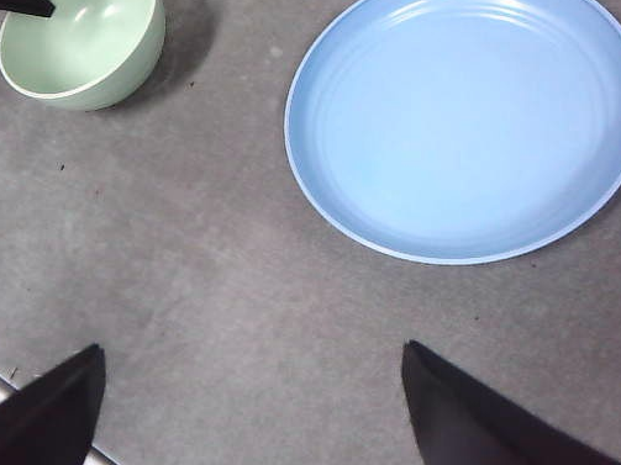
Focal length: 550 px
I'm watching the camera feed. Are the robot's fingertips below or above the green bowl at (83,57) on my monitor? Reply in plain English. The robot's fingertips appear below the green bowl at (83,57) in the picture.
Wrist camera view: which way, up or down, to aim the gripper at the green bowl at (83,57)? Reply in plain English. In the wrist camera image, pointing straight at the green bowl requires the gripper to move up.
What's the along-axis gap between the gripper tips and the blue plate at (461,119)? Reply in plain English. The approach-axis offset between the TCP and the blue plate is 24.3 centimeters.
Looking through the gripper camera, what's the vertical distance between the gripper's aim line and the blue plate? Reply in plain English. In the tool frame, the up-or-down offset from the tool line to the blue plate is 1.0 centimeters up.
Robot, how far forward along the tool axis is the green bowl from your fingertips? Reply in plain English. The forward offset of the green bowl from the gripper's fingertips along the gripper's pointing direction is 37.6 centimeters.
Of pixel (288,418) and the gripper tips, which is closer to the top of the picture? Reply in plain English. The gripper tips are closer to the top edge than pixel (288,418).
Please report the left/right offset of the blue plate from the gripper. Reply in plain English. The lateral offset of the blue plate from the gripper fingertips is 12.9 centimeters to the right.
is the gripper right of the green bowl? yes
